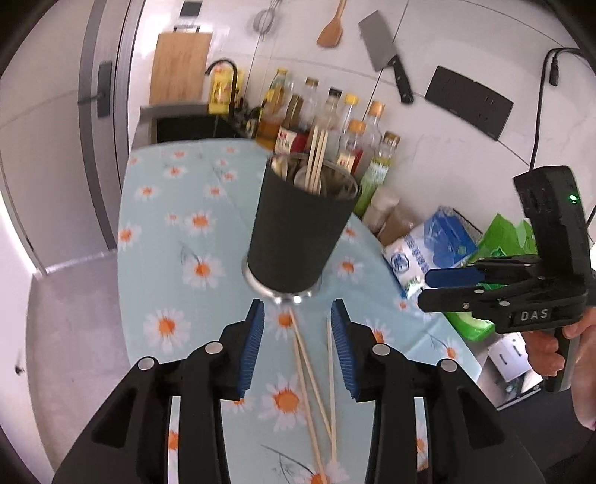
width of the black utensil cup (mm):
96
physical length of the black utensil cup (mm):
170
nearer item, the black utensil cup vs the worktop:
black utensil cup
